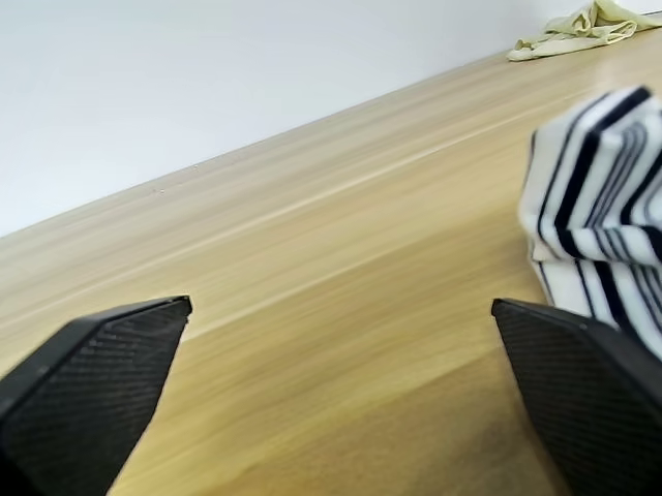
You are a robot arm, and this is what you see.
Operator: The pale cloth at pixel (585, 25): how much farther than the surface at (452, 456)?
Robot: Looks like 38.4 centimeters.
Operator: Is the surface at (178, 186) more than 30 centimeters from where the picture was taken? Write 1 for yes and 0 for no.
Robot: 1
Operator: Less than 3.6 centimeters between the lens and the surface at (173, 331)? Write 1 for yes and 0 for no.
Robot: 0
